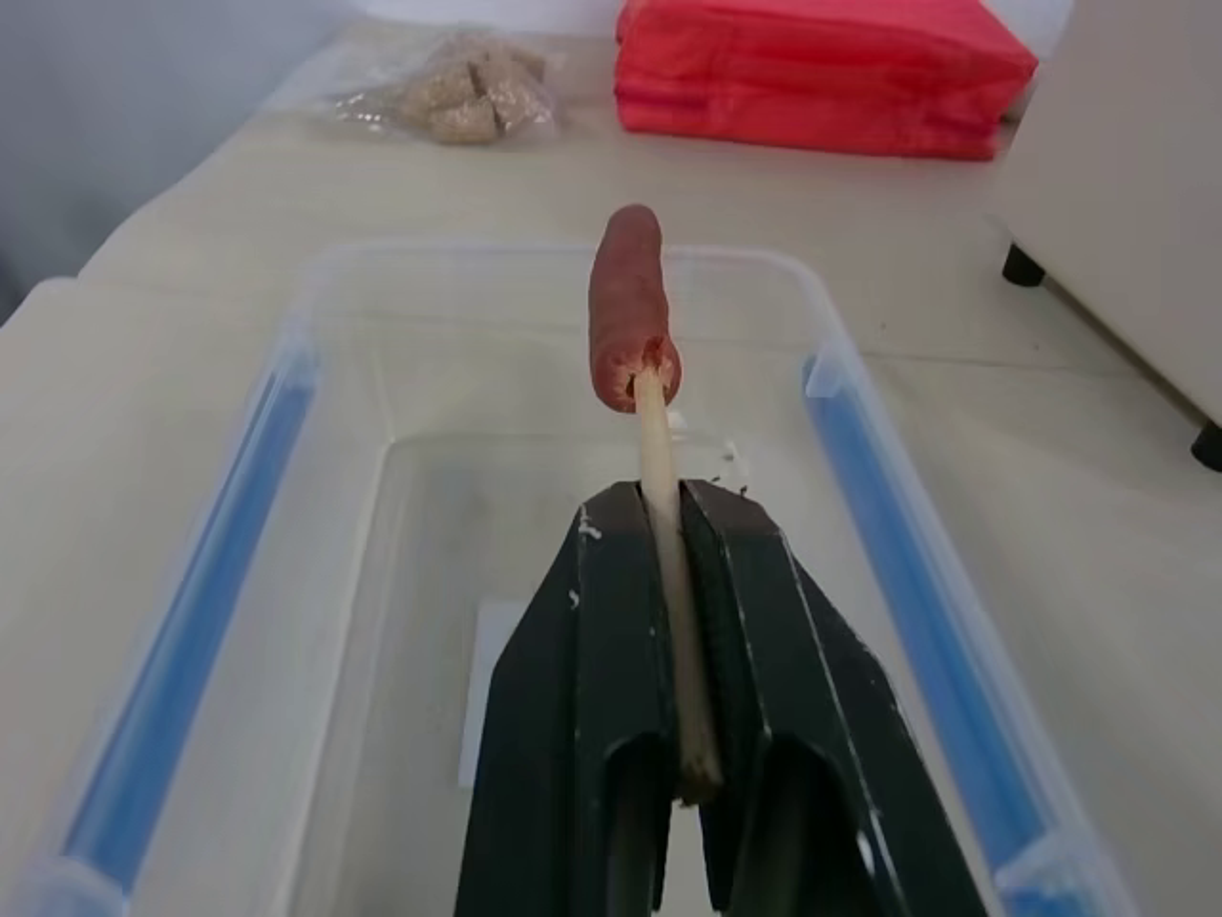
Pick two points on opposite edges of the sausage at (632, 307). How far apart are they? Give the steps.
Physical size ~ 1.4 cm
Edges: (589, 314), (666, 303)
Size in pixels = sqrt((666 - 589)**2 + (314 - 303)**2) = 78 px
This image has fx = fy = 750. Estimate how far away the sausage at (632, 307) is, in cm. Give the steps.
Depth = focal length * physical size / size in pixels = 750 * 1.4 / 78 = 13.5 cm
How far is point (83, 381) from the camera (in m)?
0.263
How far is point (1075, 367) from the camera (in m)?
0.296
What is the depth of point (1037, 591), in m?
0.212
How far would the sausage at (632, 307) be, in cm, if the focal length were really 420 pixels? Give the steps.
Depth = focal length * physical size / size in pixels = 420 * 1.4 / 78 = 7.5 cm
